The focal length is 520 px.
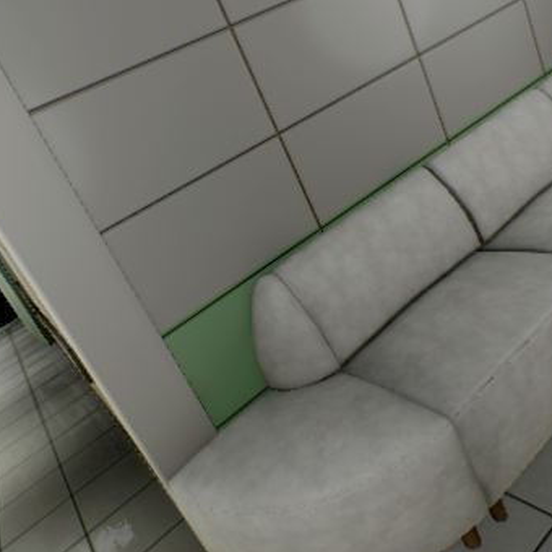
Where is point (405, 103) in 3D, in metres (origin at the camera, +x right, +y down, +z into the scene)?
(0.68, -0.92, 2.75)

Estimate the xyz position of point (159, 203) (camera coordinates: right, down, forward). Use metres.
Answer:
(-0.48, -0.30, 2.11)

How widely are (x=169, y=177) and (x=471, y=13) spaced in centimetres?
207

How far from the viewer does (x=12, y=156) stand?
1.79 meters

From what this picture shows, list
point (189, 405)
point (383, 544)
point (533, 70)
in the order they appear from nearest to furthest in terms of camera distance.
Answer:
point (383, 544)
point (189, 405)
point (533, 70)

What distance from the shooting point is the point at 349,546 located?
70.4 inches

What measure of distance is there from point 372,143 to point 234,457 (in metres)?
1.65

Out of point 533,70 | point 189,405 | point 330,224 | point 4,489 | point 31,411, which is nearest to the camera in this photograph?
point 189,405

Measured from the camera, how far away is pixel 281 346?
2.25 m

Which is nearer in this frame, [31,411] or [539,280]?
[539,280]

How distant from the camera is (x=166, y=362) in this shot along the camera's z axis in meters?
2.16

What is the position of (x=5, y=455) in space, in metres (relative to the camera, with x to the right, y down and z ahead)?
(-2.35, 1.55, 4.52)

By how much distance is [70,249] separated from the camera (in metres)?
1.92

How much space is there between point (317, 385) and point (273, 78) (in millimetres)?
1382

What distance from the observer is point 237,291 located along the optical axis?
7.65ft

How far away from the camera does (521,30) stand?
10.4ft

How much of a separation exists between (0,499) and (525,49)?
4.77 m

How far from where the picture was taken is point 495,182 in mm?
2782

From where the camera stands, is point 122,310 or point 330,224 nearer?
point 122,310

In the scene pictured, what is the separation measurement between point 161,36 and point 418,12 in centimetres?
147

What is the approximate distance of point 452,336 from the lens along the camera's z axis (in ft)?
6.98

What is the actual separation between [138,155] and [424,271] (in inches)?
56.2
